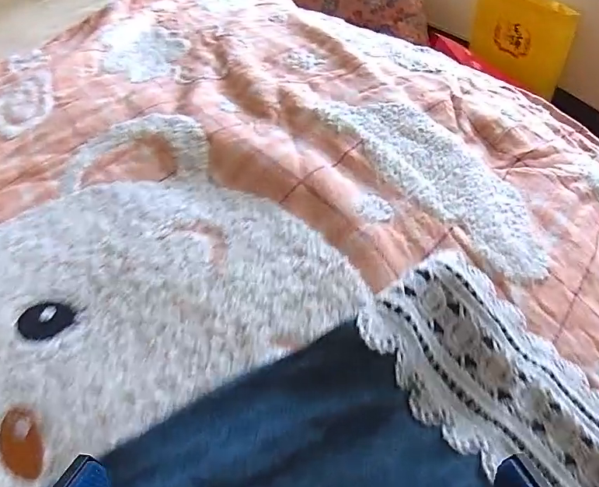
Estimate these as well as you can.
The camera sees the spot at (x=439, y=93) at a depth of 34.8 centimeters.
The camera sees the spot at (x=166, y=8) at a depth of 51.6 centimeters.
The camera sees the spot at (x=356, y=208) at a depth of 24.3 centimeters.
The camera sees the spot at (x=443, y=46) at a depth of 114.9 centimeters.
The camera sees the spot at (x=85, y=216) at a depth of 25.2 centimeters.
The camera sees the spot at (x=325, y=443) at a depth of 15.2 centimeters.
